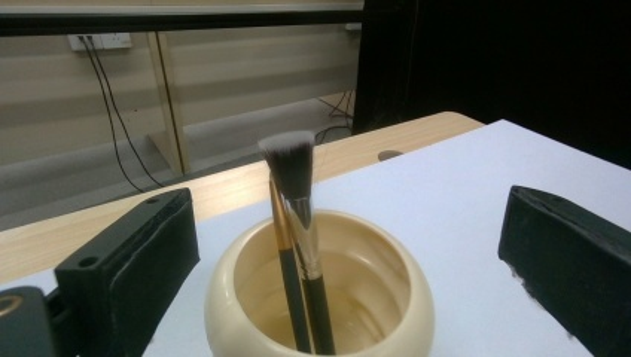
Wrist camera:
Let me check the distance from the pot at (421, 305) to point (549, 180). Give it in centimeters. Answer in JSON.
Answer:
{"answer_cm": 38.0}
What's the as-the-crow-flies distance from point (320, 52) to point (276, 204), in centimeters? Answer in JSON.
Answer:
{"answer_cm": 160.8}
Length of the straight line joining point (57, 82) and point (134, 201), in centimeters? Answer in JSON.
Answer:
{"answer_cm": 97.2}
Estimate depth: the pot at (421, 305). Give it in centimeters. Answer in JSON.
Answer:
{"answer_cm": 13.3}
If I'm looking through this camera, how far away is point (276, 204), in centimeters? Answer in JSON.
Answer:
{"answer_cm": 16.3}
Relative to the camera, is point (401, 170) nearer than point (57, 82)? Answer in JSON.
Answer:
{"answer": true}
